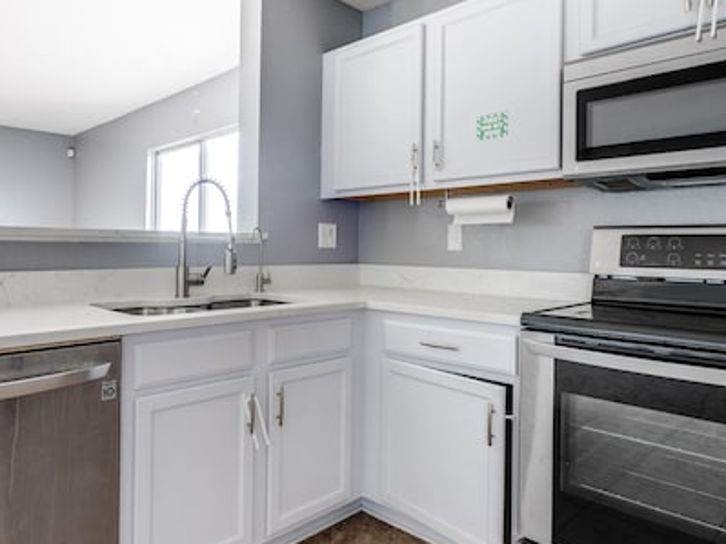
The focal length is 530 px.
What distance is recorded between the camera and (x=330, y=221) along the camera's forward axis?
8.91ft

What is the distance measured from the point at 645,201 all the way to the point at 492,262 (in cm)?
65

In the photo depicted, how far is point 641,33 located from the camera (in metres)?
1.64

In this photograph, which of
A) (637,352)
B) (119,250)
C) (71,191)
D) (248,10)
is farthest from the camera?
(71,191)

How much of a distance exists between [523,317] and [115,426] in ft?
3.91

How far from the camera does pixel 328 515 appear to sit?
2101 mm

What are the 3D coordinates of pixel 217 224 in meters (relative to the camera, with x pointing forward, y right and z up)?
(4.60, -1.28, 0.42)

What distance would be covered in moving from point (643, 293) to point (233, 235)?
154 centimetres

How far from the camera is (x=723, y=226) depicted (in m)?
1.73

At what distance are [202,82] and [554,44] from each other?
3521mm

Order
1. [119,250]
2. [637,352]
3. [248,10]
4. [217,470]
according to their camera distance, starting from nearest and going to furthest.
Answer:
1. [637,352]
2. [217,470]
3. [119,250]
4. [248,10]

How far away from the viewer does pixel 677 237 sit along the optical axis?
1788 mm

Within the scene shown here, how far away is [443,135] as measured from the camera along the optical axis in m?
2.16

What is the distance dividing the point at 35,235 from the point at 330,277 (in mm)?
1356

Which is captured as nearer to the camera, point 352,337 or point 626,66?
point 626,66

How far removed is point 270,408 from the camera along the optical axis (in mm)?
1813

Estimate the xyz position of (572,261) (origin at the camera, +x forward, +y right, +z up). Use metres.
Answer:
(2.11, 0.81, 0.05)

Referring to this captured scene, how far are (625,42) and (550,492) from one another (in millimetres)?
1389

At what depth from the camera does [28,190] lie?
6275 millimetres

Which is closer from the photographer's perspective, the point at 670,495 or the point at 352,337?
the point at 670,495

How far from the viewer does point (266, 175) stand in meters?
2.42

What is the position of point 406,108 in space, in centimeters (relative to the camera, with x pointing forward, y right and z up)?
(226, 18, 71)
